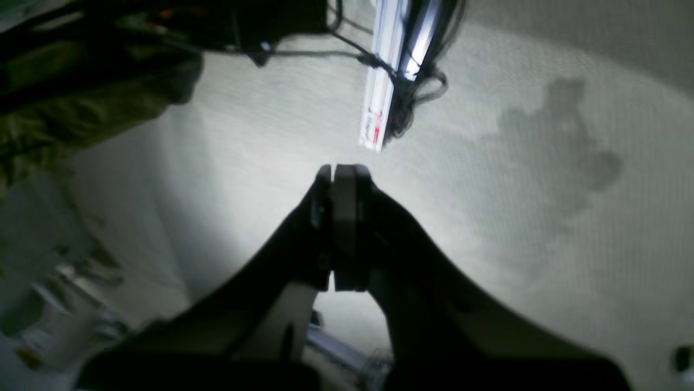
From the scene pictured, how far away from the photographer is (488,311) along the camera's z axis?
5.7cm
